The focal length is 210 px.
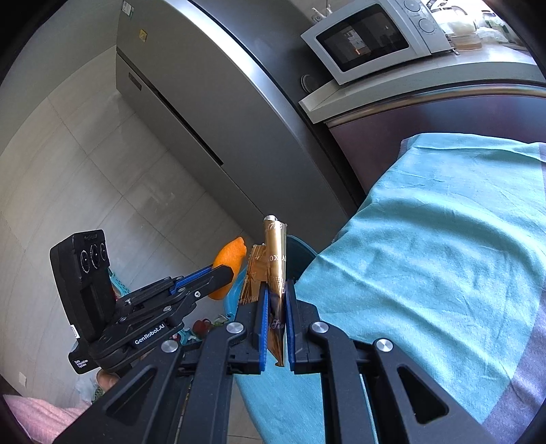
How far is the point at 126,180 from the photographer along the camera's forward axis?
104.2 cm

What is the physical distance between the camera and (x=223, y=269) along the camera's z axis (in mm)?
187

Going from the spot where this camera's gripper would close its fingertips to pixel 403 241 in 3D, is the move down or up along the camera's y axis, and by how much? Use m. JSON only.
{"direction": "up", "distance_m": 0.031}

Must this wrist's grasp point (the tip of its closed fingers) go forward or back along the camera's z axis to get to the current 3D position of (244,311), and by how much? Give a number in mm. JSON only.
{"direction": "back", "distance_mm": 37}

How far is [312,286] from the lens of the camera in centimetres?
21.7

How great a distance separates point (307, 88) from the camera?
564 millimetres

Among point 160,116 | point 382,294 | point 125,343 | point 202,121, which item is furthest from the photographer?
point 160,116

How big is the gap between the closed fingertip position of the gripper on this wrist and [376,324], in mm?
90

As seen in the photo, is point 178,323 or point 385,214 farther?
point 385,214

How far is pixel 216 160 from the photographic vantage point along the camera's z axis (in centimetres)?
94.7

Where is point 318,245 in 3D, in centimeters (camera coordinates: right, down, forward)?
(21.9, 4.7, 102.6)

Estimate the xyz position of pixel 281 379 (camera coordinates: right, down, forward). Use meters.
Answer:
(0.006, 0.132, 0.160)

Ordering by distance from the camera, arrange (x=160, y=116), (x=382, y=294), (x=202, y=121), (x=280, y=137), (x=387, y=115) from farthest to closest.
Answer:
(x=160, y=116) > (x=202, y=121) > (x=280, y=137) > (x=387, y=115) > (x=382, y=294)

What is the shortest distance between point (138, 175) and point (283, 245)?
1.36 meters

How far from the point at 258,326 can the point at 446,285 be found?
0.486 ft

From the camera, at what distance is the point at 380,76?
409 millimetres

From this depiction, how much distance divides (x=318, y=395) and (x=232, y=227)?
142.0 cm

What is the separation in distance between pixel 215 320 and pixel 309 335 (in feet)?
5.20

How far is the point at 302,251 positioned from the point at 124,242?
1200mm

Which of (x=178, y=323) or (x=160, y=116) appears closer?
(x=178, y=323)

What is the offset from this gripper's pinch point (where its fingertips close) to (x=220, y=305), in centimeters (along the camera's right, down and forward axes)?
(-41.4, 49.4, 137.3)

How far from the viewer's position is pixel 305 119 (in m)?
0.57

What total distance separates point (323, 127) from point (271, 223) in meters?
0.62

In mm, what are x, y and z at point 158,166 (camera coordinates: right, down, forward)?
(-756, -452, 1154)

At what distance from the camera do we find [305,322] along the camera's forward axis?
0.09m

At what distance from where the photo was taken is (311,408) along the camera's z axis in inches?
4.88

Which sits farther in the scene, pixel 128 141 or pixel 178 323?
pixel 128 141
